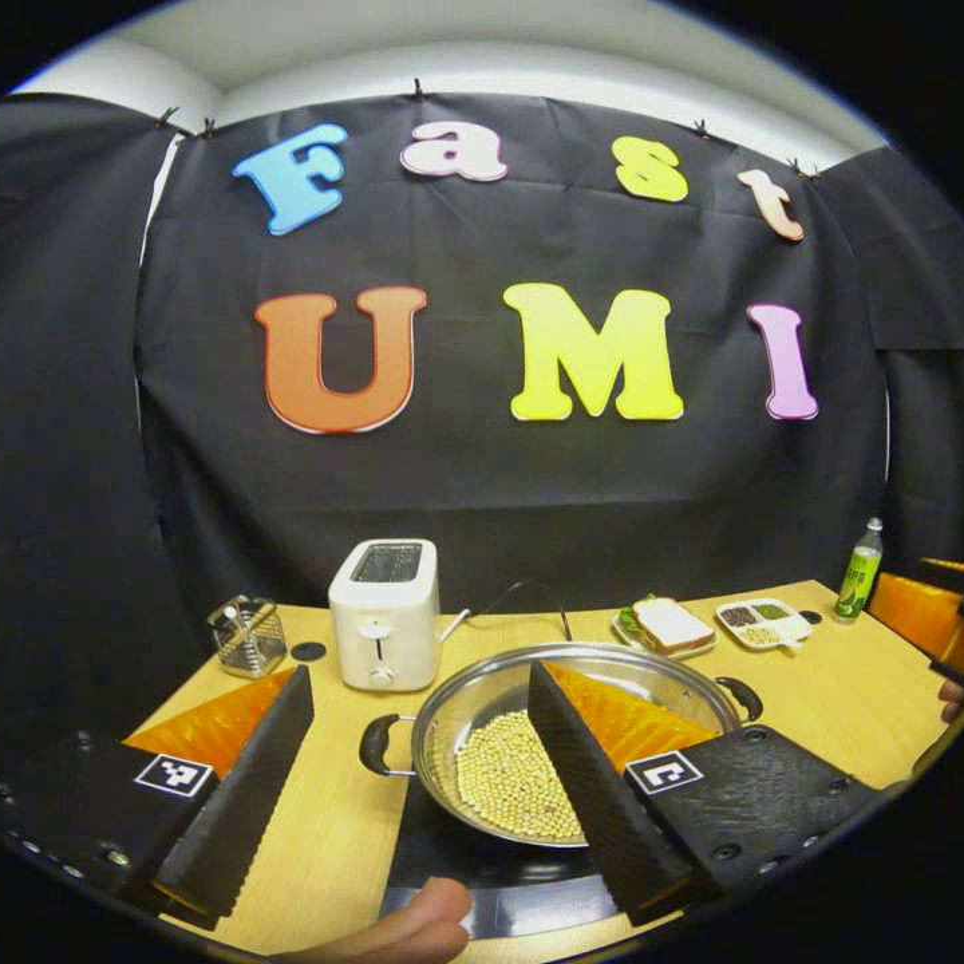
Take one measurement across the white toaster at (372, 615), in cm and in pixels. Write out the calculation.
Actual size ~ 12.0 cm
Edges: (332, 615), (439, 615)
Apparent size = 439 - 332 = 107 px
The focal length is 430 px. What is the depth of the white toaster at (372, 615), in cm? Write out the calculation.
Distance = focal length * actual size / apparent size = 430 * 12.0 / 107 = 48.2 cm
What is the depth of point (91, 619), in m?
0.510
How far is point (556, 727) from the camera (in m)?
0.104
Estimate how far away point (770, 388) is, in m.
0.670
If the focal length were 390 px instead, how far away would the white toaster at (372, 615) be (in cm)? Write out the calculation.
Distance = focal length * actual size / apparent size = 390 * 12.0 / 107 = 43.7 cm
